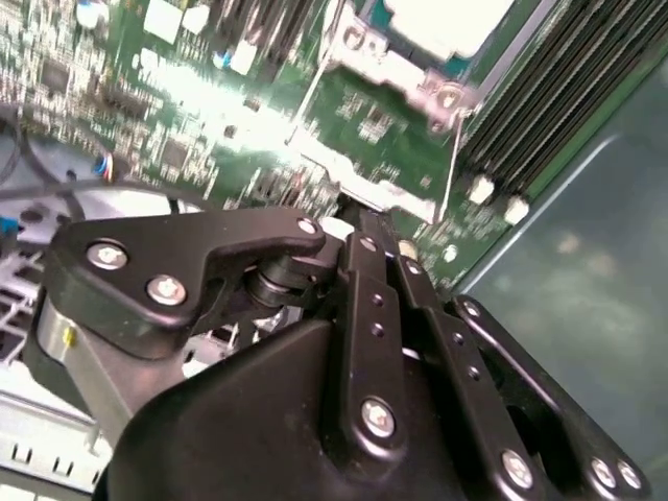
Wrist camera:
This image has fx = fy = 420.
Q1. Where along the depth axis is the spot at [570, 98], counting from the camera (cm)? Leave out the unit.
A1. 17.6

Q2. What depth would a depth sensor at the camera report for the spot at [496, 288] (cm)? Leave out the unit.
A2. 21.2

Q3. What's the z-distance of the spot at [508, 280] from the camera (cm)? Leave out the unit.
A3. 20.8

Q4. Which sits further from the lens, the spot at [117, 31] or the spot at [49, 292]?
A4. spot at [117, 31]

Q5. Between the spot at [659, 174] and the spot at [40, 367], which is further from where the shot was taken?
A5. spot at [659, 174]

